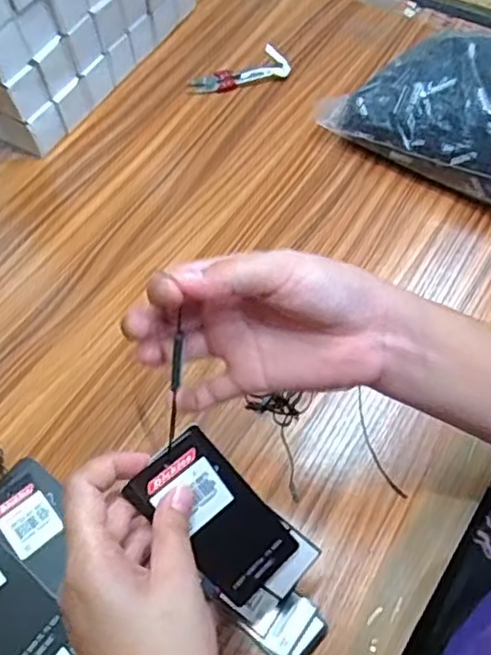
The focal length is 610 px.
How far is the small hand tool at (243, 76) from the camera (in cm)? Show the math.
Edge pixels: (191, 93), (278, 50)
Physical span across the view ≈ 10.4 cm
Apparent span = √((278 - 191)² + (93 - 50)²) = 97 px
Distance = focal length × physical span / apparent span = 610 × 10.4 / 97 = 65.4 cm
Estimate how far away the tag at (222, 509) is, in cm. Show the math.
Edge pixels: (155, 456), (290, 591)
Physical span across the view ≈ 10.3 cm
Apparent span = √((290 - 155)² + (591 - 456)²) = 191 px
Distance = focal length × physical span / apparent span = 610 × 10.3 / 191 = 32.9 cm
